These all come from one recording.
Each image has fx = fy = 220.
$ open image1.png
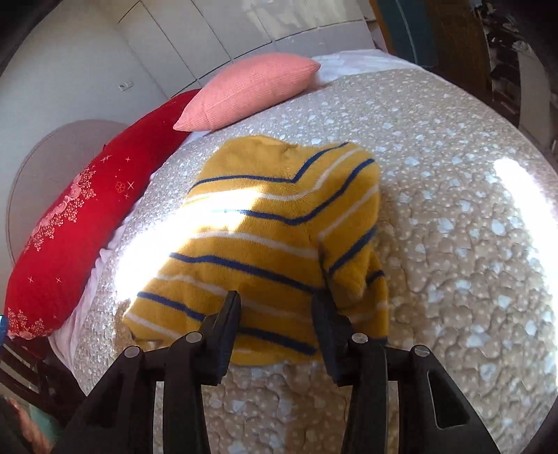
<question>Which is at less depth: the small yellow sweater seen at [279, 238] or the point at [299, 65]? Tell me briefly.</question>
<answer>The small yellow sweater seen at [279, 238] is closer.</answer>
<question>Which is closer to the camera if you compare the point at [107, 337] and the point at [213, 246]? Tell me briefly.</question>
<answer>It's the point at [213, 246].</answer>
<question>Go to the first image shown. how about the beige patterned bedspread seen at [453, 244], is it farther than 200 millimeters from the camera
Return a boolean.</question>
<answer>false</answer>
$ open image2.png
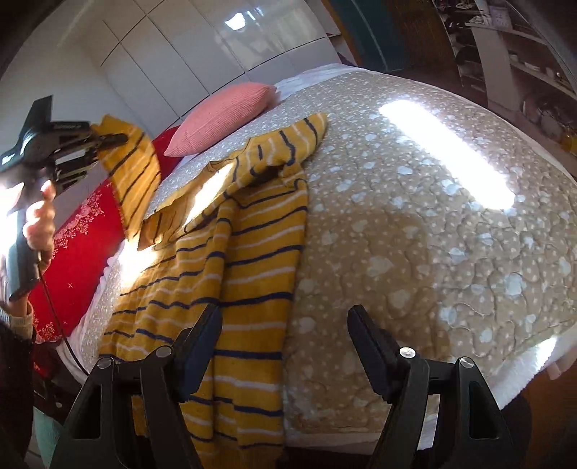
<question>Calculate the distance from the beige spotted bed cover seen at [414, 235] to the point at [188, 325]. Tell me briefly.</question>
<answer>Estimated: 193 millimeters.</answer>
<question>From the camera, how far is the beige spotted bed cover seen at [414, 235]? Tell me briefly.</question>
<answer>Maybe 135 millimeters.</answer>
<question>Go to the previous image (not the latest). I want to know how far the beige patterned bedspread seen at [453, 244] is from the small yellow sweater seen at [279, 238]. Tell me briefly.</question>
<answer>My estimate is 140 millimeters.</answer>
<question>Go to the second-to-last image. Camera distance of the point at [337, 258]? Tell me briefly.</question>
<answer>114 millimeters from the camera.</answer>
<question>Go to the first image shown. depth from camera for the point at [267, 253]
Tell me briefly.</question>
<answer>It's roughly 128 millimeters from the lens.</answer>
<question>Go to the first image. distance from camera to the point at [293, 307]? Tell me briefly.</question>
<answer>The camera is 112 millimeters from the point at [293, 307].</answer>
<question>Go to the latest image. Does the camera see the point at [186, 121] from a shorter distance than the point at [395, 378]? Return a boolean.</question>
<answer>false</answer>
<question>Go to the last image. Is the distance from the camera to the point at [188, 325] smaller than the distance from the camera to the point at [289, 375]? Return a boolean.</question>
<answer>false</answer>
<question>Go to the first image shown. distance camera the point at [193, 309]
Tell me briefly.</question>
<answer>It's about 125 millimeters away.</answer>
